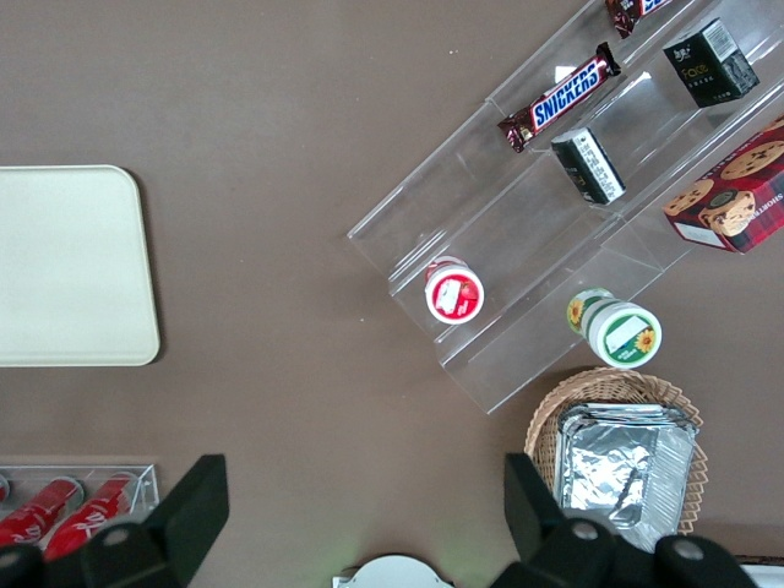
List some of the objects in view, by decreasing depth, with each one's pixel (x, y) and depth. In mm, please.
1. wicker basket: [609, 385]; 634 mm
2. clear acrylic shelf: [533, 243]; 607 mm
3. silver foil package: [625, 464]; 599 mm
4. chocolate bar: [520, 128]; 503 mm
5. small black box: [581, 154]; 432 mm
6. white jar: [455, 294]; 420 mm
7. white jar: [625, 335]; 383 mm

